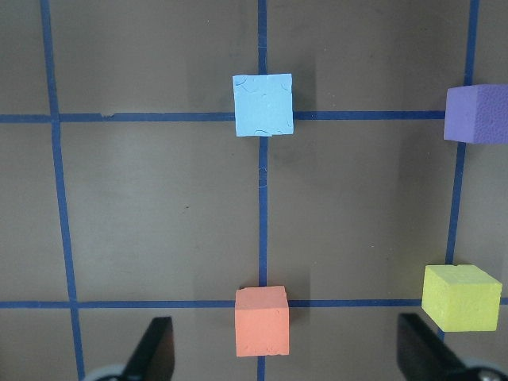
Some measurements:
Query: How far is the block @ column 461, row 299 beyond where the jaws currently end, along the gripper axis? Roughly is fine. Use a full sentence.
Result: Only counting the approach direction, the block @ column 461, row 299 is forward of the fingertip plane by 25 cm.
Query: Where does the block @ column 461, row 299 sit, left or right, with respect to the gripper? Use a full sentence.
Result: Horizontally, the block @ column 461, row 299 is offset from the gripper to the right.
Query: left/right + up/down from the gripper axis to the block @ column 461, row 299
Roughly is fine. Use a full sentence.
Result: The gripper should go 22 cm to the right and 9 cm down.
